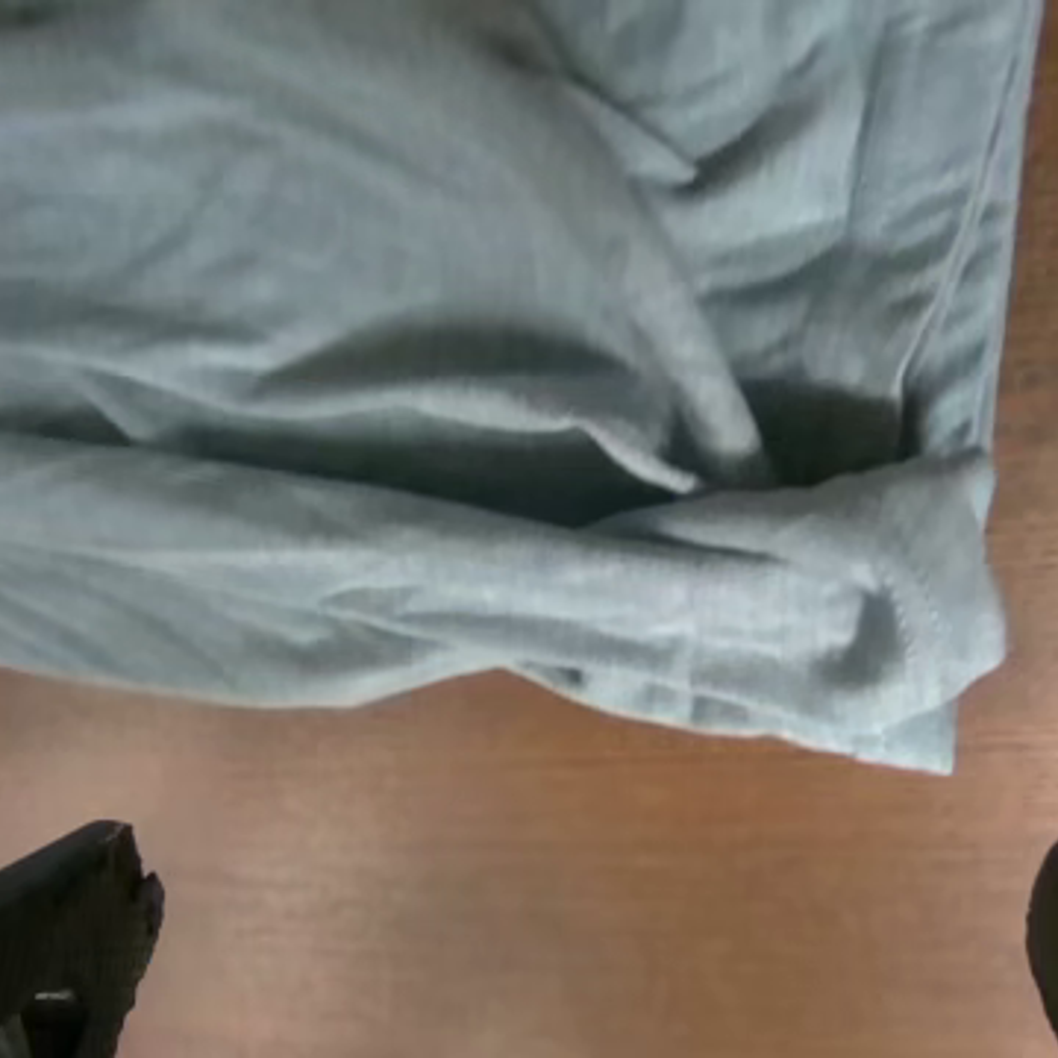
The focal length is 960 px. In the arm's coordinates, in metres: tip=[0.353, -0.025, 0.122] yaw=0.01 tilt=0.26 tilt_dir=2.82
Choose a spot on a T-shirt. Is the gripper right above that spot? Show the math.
T-shirt: pixel (336, 383)
Going straight down, the gripper lands at: (726, 519)
Offset right in the image ≈ -0.097 m
Offset up in the image ≈ 0.020 m
Image right, in the arm's axes = (cos(yaw), sin(yaw)) = (cos(0.01), sin(0.01)) = (1.000, 0.010)
Image up, in the arm's axes = (-sin(yaw), cos(yaw)) = (-0.010, 1.000)
Move = offset right × image right + offset up × image up = -0.097 × (1.000, 0.010) + 0.020 × (-0.010, 1.000) = (-0.097, 0.019) m
Goal = tip + move = (0.353, -0.025) + (-0.097, 0.019) = (0.256, -0.006) m
Length of the move = √((-0.097)² + 0.019²) = 0.099 m
Lined up (within 0.02 m)? 0.099 ≥ 0.02, so no
